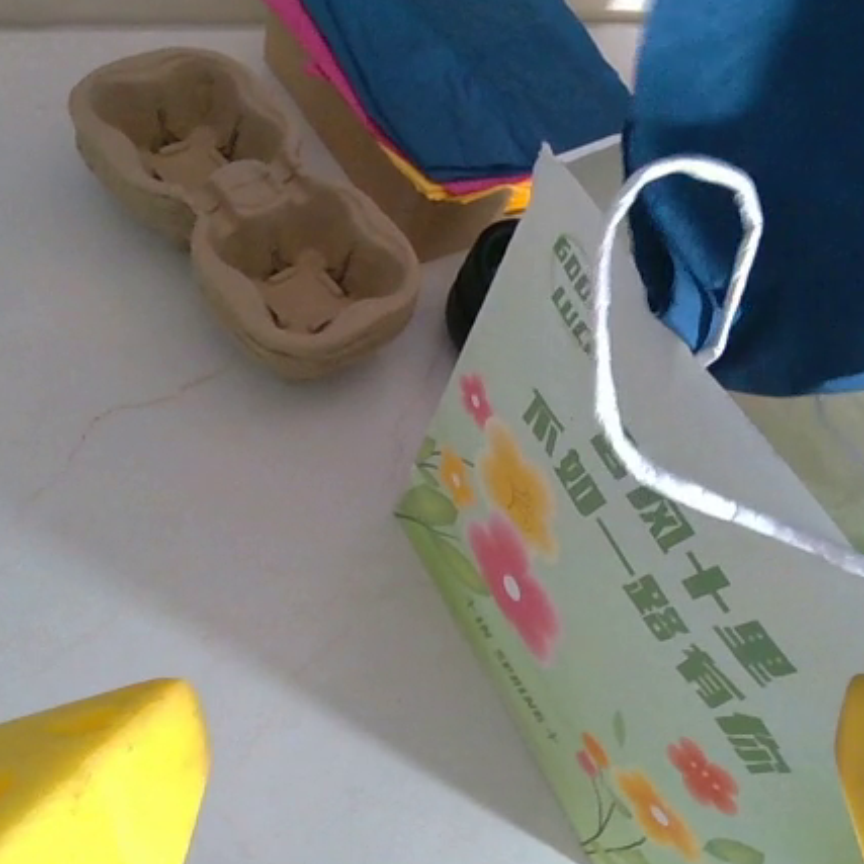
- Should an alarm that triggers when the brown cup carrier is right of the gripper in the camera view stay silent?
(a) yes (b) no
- (a)
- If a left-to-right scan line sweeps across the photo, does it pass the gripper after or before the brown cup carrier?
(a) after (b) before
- (a)
